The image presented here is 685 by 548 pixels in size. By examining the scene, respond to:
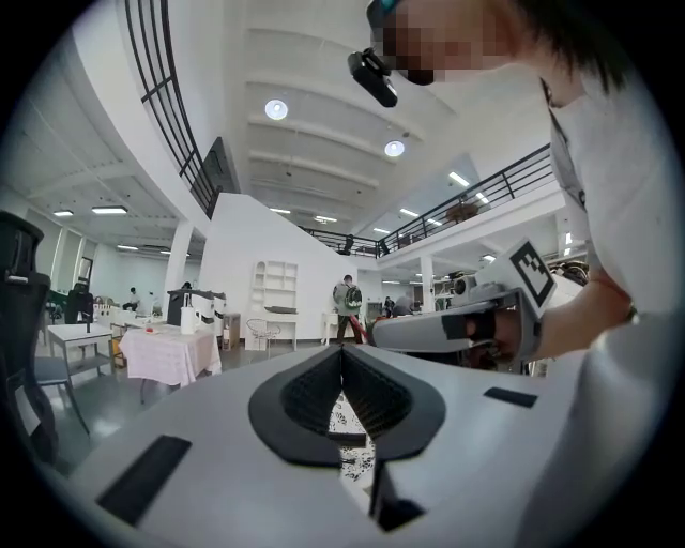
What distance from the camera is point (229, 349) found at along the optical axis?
235.0 centimetres

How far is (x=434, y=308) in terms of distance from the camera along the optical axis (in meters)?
3.827

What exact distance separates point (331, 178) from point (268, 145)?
102.35 inches

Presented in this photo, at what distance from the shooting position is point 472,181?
4486 mm

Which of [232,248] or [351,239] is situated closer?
[232,248]

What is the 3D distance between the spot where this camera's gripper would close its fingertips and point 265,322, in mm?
3037

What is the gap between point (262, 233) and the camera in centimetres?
350.4

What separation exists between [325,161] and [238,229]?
3.934m

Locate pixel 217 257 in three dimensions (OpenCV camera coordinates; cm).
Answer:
(-270.5, -30.0, 302.5)

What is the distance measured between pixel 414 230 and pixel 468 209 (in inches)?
90.32

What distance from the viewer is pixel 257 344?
258.8cm

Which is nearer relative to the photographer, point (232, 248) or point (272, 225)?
point (232, 248)

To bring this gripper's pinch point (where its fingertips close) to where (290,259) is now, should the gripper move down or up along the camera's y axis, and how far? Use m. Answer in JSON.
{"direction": "up", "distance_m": 0.323}

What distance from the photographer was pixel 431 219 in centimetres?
499.3

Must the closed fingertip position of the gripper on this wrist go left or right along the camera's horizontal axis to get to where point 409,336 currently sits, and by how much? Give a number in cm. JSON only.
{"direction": "right", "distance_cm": 4.2}

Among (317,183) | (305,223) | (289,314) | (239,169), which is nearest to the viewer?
(289,314)

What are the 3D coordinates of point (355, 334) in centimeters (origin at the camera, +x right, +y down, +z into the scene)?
(32.4, 142.9, 347.6)

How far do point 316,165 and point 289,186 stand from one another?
1557 mm

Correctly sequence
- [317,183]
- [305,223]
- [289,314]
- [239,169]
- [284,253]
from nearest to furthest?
[289,314] → [284,253] → [239,169] → [317,183] → [305,223]

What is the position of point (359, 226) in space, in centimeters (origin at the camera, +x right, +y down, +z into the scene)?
(89.2, -226.9, 796.4)

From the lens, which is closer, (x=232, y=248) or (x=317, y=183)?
(x=232, y=248)

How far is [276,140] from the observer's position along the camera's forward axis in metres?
4.125

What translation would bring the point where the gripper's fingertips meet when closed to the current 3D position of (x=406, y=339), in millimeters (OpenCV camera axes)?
(40, -2, 0)

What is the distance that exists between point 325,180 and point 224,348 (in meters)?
6.318

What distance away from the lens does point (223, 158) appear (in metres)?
4.007

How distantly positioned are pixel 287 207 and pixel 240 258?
4.724 meters

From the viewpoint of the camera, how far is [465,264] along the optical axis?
17.614 feet
